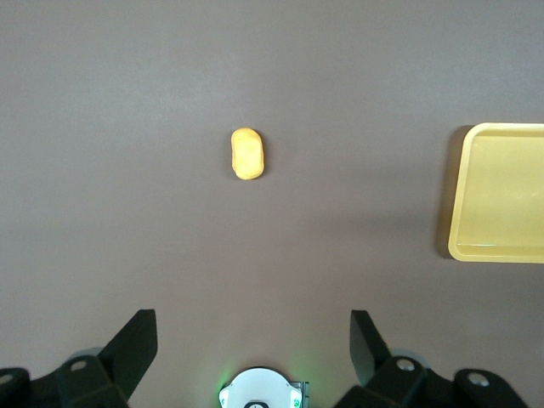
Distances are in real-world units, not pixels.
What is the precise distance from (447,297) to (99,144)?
759 mm

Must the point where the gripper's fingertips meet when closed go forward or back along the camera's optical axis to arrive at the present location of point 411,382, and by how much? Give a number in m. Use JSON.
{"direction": "back", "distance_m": 0.068}

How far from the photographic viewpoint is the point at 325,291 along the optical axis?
68.0 centimetres

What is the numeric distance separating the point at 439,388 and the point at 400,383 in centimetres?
1.5

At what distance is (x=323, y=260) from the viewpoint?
666 millimetres

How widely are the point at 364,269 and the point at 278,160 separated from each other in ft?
0.915

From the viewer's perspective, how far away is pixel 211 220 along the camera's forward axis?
658 millimetres

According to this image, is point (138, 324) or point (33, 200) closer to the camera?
point (138, 324)

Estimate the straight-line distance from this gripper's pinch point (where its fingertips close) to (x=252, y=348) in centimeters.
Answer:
60.8

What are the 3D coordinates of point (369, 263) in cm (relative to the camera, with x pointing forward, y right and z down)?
(66.3, 19.1, 11.3)

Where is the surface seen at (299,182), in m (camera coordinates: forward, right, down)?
(0.633, 0.048, -0.048)

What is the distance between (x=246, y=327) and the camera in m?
0.708

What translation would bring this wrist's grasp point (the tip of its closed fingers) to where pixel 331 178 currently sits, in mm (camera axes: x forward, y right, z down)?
(464, 118, -117)

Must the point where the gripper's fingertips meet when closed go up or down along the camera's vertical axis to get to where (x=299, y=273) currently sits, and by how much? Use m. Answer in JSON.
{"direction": "down", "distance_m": 0.072}

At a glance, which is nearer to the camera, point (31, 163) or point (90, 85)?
point (90, 85)

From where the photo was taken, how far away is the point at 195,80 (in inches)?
23.57

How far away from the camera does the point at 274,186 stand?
63.7 centimetres

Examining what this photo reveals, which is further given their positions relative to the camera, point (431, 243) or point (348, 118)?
point (431, 243)

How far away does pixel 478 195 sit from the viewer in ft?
2.038

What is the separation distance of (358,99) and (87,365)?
1.925 feet

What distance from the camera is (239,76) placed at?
59.4cm

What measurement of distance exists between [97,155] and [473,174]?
72.1 centimetres

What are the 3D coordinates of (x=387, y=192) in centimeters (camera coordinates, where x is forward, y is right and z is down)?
(62.9, 21.5, -2.9)

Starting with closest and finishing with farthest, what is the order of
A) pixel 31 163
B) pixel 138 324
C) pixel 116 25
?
pixel 138 324, pixel 116 25, pixel 31 163

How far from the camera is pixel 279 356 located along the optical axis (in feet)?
2.365

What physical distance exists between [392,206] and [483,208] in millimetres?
173

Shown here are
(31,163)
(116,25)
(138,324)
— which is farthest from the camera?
(31,163)
